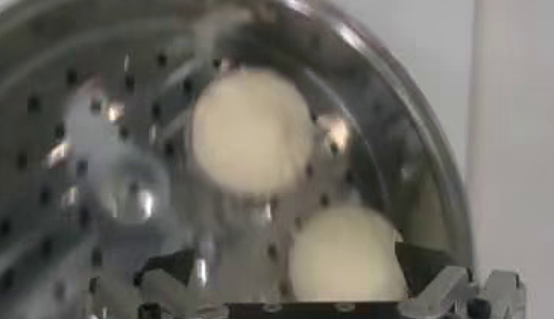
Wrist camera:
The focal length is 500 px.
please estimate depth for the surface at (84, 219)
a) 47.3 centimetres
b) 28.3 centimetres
b)
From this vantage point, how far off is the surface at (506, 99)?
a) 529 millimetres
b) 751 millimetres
a)
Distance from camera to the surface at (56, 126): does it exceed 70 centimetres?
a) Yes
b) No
b)
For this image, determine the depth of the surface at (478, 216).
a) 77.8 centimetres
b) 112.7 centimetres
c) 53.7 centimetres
c)
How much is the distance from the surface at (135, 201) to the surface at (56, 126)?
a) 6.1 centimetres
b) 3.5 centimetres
a)
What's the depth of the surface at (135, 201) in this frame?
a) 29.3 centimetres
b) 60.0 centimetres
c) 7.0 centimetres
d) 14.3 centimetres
a)
